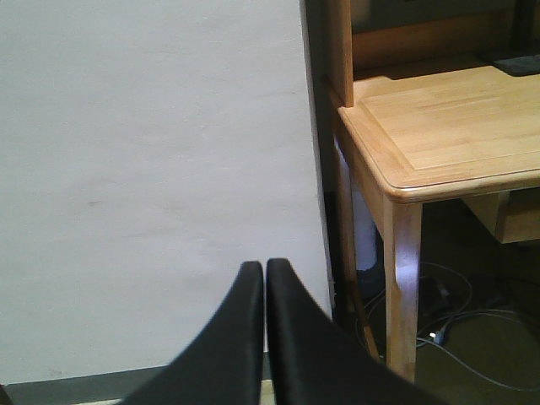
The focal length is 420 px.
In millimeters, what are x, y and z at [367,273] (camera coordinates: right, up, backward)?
(322, -271, -1278)

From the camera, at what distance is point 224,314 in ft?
0.29

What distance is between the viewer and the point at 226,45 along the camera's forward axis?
70.3 cm

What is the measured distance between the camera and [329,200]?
119.0cm

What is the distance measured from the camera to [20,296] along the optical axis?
0.97m

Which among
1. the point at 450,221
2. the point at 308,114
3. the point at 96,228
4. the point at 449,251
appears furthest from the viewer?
the point at 450,221

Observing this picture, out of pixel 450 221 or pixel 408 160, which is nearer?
pixel 408 160

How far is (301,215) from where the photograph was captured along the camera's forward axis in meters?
0.88

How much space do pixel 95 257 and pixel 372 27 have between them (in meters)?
0.79

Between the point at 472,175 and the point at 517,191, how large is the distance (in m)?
0.08

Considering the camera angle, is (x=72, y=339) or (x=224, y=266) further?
(x=72, y=339)

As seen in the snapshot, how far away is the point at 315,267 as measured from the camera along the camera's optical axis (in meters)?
0.95

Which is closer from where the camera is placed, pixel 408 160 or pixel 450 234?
pixel 408 160

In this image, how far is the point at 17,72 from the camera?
2.347ft

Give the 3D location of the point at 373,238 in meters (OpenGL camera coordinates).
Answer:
(0.321, -0.154, -1.205)

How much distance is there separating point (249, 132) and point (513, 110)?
0.43 m

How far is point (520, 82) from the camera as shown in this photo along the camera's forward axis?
737 millimetres

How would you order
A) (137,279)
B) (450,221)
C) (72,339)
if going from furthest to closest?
(450,221) → (72,339) → (137,279)

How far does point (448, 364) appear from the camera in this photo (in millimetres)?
1118

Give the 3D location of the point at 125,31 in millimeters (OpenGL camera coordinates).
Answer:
(-221, 249, -688)

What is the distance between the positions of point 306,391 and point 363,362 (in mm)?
14

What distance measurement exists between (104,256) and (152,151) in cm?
28.5

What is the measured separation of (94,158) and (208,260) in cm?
32.2
